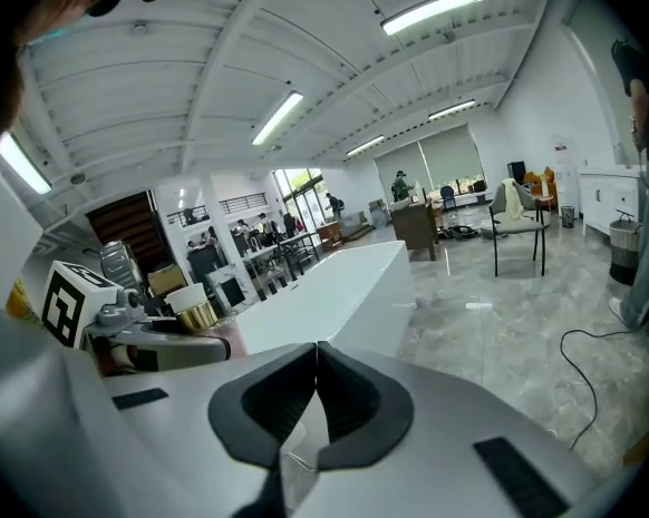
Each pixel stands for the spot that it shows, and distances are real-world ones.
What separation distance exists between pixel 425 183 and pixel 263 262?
542.1 cm

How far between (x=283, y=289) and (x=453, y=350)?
1153 mm

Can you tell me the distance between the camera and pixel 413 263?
84.20 inches

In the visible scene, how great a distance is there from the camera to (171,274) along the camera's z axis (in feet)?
7.119

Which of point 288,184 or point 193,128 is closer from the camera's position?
point 193,128

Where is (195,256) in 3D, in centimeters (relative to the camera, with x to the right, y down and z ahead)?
(-237.7, -4.7, 265.3)

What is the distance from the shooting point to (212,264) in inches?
103.92

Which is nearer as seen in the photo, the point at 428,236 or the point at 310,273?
the point at 310,273

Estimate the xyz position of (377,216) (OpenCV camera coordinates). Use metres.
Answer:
(1.665, -1.329, 5.117)

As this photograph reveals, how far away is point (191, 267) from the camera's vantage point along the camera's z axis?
267.7cm

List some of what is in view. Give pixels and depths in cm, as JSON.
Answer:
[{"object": "bathtub", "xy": [335, 291], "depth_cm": 149.8}]

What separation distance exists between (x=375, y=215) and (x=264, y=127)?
3.990 metres

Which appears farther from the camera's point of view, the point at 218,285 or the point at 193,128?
the point at 218,285

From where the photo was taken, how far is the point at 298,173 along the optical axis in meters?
4.745

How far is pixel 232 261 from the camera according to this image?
2838mm

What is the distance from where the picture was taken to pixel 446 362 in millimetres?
739

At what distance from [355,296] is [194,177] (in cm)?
334.4

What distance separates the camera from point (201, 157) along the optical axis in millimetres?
2404
